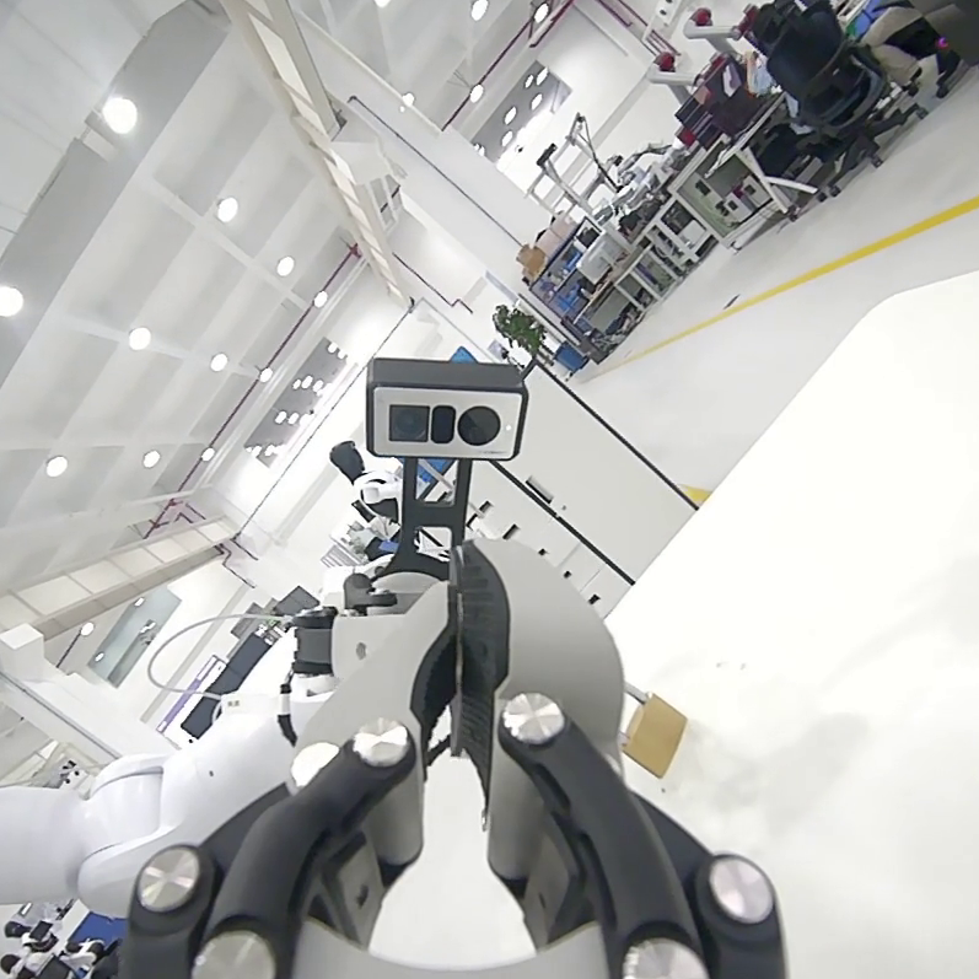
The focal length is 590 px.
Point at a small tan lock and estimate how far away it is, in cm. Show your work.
Position in the image: (654, 737)
Edge pixels: (639, 765), (670, 704)
Apparent size = sqrt((670 - 639)**2 + (765 - 704)**2) = 68 px
Actual size ~ 4.6 cm
Depth = focal length * actual size / apparent size = 590 * 4.6 / 68 = 39.9 cm
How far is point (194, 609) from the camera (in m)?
6.68
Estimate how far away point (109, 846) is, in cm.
42.7
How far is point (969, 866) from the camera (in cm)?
18.9
